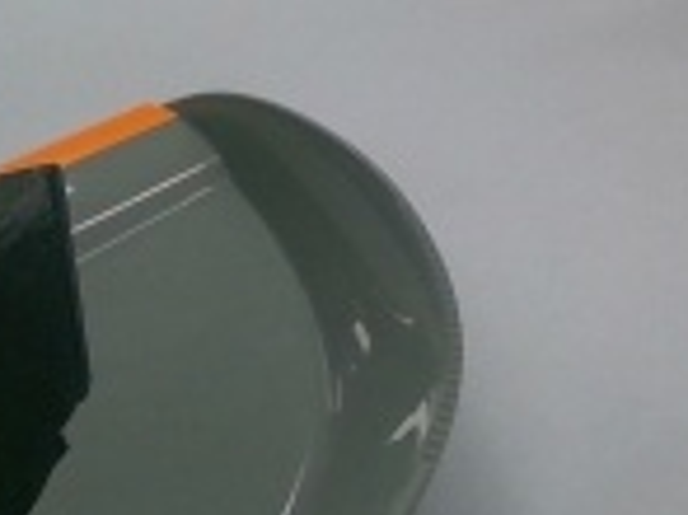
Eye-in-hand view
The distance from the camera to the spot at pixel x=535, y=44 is 13 in.
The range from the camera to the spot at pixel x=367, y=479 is 8 in.
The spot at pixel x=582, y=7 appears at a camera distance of 14 in.
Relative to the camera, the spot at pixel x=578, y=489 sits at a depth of 8 in.
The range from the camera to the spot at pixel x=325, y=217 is 9 in.
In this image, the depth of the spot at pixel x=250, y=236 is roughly 10 in.
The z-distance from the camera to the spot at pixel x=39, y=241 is 3 in.
